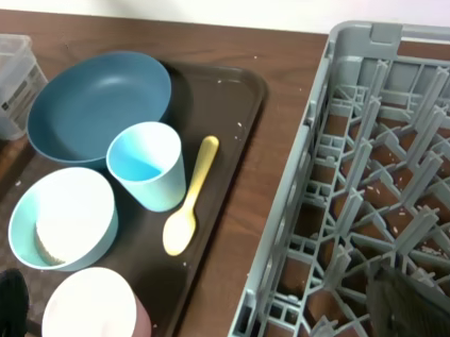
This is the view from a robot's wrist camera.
If grasping right here misses the light blue cup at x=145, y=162, should the retry be further to the left or right in the camera view?
[A] left
[B] right
Answer: [A] left
If I pad the canvas so the bowl at x=67, y=204 ends up centred, which side needs no padding, left or right?
[A] left
[B] right
Answer: [B] right
Pulling the light blue cup toward the side edge of the photo it's closest to: right or left?
[A] left
[B] right
Answer: [A] left
Between saying the bowl at x=67, y=204 is on the photo's right and saying it is on the photo's left, which is accurate, the first or the second?
[A] the first
[B] the second
Answer: [B] the second
